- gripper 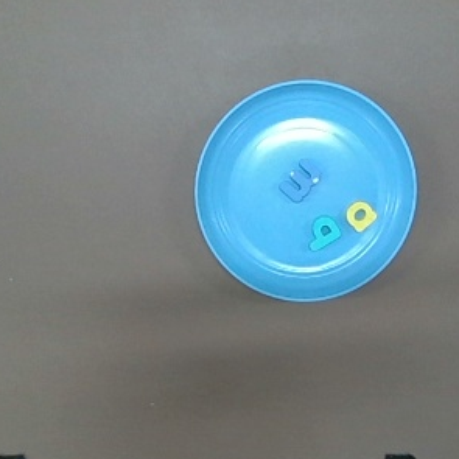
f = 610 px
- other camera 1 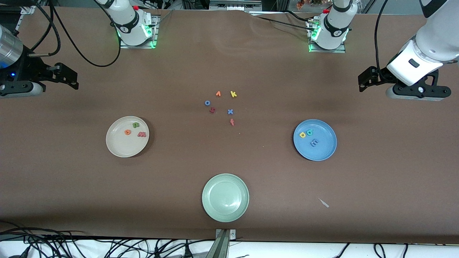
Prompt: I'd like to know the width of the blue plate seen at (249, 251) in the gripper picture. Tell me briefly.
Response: The blue plate seen at (249, 251) in the gripper picture is roughly 199 mm across.

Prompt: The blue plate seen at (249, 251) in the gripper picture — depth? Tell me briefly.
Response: The blue plate seen at (249, 251) in the gripper picture sits 561 mm from the camera.

